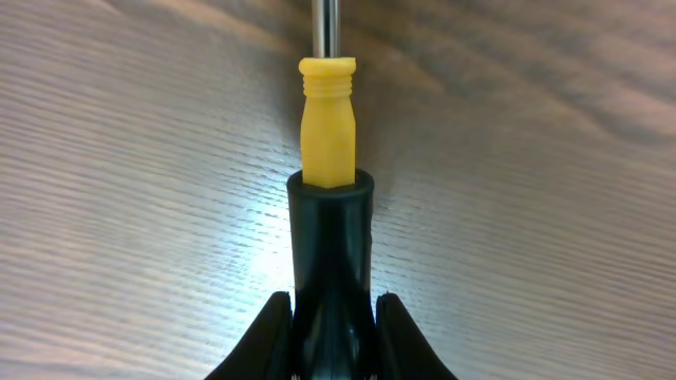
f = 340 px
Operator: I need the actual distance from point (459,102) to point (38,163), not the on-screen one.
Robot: About 193 mm
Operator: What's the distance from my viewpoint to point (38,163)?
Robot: About 157 mm
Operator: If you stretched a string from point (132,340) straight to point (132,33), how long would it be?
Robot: About 156 mm
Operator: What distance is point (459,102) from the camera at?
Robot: About 147 mm
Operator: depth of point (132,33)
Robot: About 140 mm
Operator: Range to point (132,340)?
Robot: About 185 mm
